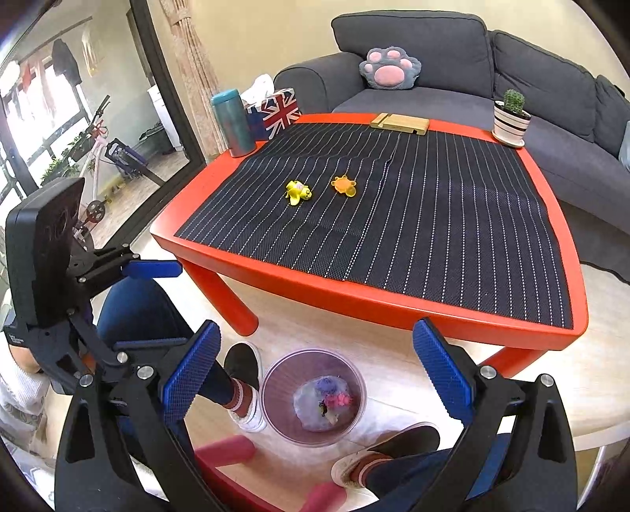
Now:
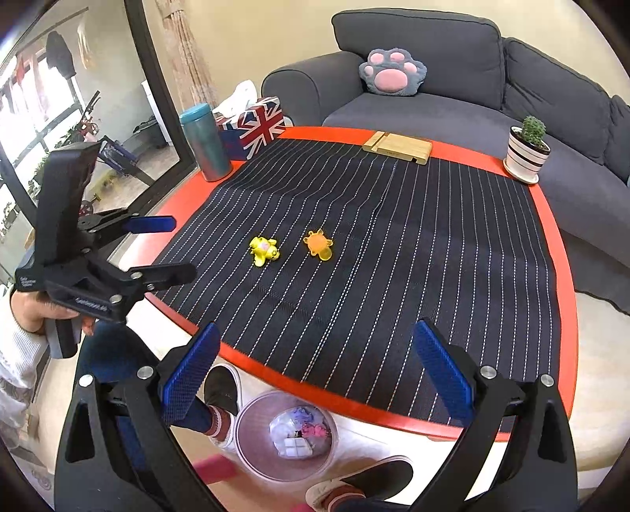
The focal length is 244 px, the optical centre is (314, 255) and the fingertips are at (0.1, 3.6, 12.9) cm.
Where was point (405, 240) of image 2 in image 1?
[414, 182]
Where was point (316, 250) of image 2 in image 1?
[342, 189]
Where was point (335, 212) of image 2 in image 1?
[354, 165]
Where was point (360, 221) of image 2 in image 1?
[375, 169]
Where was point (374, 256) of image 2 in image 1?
[390, 193]
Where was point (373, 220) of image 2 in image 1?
[386, 169]
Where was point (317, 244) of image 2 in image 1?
[343, 185]
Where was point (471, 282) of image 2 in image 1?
[473, 210]
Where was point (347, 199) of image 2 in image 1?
[363, 157]
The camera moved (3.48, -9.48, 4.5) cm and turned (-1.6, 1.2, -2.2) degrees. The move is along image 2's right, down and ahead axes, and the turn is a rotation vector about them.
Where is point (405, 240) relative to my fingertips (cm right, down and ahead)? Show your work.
Match in image 1: (414, 182)
Lens distortion: too large to triangulate
Depth ≈ 28.5 cm
Right of the camera ≈ 11.2 cm
Down from the camera ≈ -1.9 cm
From the fingertips = (right, down, depth) - fingertips = (11.2, -1.9, 28.5) - (0.1, 3.6, 12.9) = (11.1, -5.5, 15.6) cm
If I closed now, would that point be between the fingertips? no
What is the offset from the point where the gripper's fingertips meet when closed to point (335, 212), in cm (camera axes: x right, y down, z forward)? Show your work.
Match in image 1: (354, 165)
Lens distortion: too large to triangulate
Depth ≈ 32.3 cm
Right of the camera = (x - centre x) · depth / focal length = (335 - 314) · 32.3 / 244 = 2.8 cm
Down from the camera = (y - centre y) · depth / focal length = (212 - 255) · 32.3 / 244 = -5.7 cm
From the fingertips = (right, down, depth) - fingertips = (2.8, -5.7, 32.3) - (0.1, 3.6, 12.9) = (2.7, -9.3, 19.4) cm
If I closed now, would that point be between the fingertips? no
